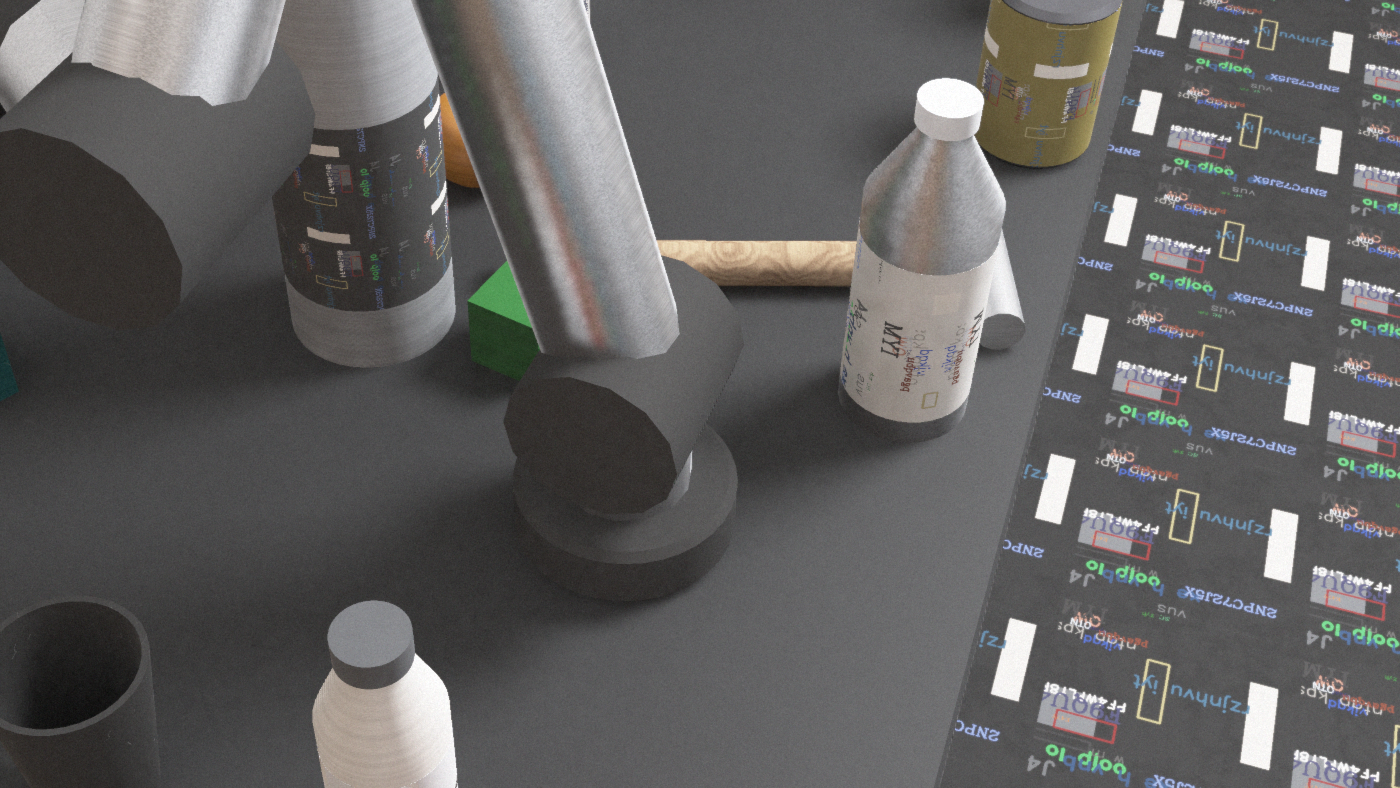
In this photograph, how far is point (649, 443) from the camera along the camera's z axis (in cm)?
79.2

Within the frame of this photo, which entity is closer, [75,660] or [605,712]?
[75,660]

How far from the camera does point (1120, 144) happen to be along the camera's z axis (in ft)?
8.124

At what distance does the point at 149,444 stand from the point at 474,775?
0.262m

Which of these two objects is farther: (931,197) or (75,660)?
(931,197)

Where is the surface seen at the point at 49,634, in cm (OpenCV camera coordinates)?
(-26.5, 9.8, 75.3)

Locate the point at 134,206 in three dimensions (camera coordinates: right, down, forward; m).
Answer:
(-0.179, -0.059, 0.584)

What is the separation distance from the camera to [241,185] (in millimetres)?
620

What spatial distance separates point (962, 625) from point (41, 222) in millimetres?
458

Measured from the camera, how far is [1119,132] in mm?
2495

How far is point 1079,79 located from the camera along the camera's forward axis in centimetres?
106.8

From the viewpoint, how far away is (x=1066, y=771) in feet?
5.806

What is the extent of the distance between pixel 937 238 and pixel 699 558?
18.5 cm

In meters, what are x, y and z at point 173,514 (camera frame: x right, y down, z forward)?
(-0.256, 0.058, 0.897)

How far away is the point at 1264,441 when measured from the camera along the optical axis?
209.2cm

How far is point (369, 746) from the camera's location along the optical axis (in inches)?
26.45

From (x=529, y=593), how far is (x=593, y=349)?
14.5 centimetres

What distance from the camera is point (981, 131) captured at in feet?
3.661

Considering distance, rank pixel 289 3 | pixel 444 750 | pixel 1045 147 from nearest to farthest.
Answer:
pixel 444 750
pixel 289 3
pixel 1045 147

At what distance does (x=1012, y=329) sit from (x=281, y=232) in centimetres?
38.6

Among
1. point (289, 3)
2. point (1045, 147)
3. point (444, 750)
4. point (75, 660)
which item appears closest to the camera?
point (444, 750)

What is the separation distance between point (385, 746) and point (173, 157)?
0.741ft

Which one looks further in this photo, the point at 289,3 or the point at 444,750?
the point at 289,3
